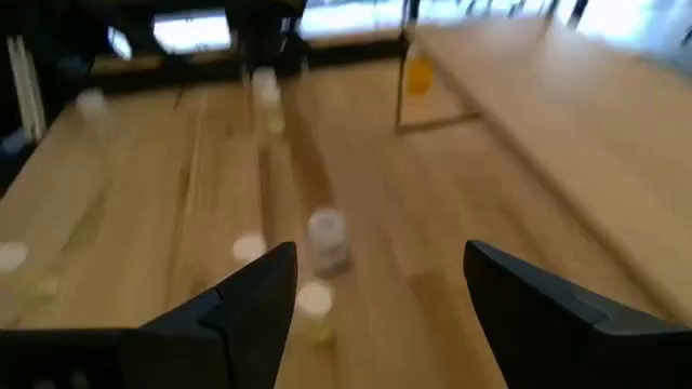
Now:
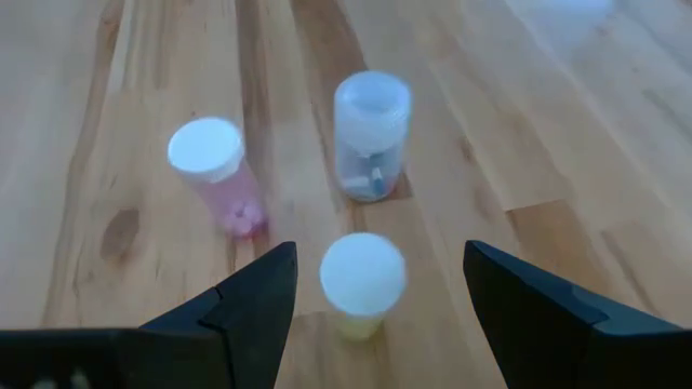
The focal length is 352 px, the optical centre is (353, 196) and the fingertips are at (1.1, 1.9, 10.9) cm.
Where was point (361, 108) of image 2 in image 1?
[320, 228]
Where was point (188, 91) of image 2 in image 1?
[231, 214]
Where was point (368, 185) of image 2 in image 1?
[328, 266]
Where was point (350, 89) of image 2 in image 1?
[315, 218]
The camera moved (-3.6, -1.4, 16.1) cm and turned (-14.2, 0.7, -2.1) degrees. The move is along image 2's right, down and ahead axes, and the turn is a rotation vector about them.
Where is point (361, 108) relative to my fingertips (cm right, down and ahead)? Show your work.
Same point in image 1: (320, 228)
Lens distortion: small
Without the rotation = (320, 228) rotated by (14.2, -0.7, 2.1) degrees = (316, 139)
Disparity in x = 316 - 361 = -45 px
Pixels from centre = 316 - 353 = -37 px
Depth = (focal length * move right - pixels from centre * move ahead) / disparity = (352 * (-3.6) - (-37) * 16.1) / (-45) = (-1267.2 - (-595.7)) / (-45) = -671.5 / (-45) = 14.9 cm
Right of the camera = (x - centre x) * depth / focal length = (361 - 353) * 14.9 / 352 = 0.3 cm
Down from the camera = (y - centre y) * depth / focal length = (108 - 196) * 14.9 / 352 = -3.7 cm
Offset = (right, down, depth) - fingertips = (0.3, -3.7, 14.9) - (1.1, 1.9, 10.9) = (-0.8, -5.6, 4.0) cm
If I closed now, would that point be between the fingertips? no
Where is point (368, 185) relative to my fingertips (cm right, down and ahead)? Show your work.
Same point in image 1: (328, 266)
Lens distortion: small
Without the rotation = (328, 266) rotated by (14.2, -0.7, 2.1) degrees = (323, 177)
Disparity in x = 323 - 368 = -45 px
Pixels from centre = 323 - 353 = -30 px
Depth = (focal length * move right - pixels from centre * move ahead) / disparity = (352 * (-3.6) - (-30) * 16.1) / (-45) = (-1267.2 - (-483)) / (-45) = -784.2 / (-45) = 17.4 cm
Right of the camera = (x - centre x) * depth / focal length = (368 - 353) * 17.4 / 352 = 0.7 cm
Down from the camera = (y - centre y) * depth / focal length = (185 - 196) * 17.4 / 352 = -0.5 cm
Offset = (right, down, depth) - fingertips = (0.7, -0.5, 17.4) - (1.1, 1.9, 10.9) = (-0.4, -2.4, 6.5) cm
If I closed now, would that point be between the fingertips? no
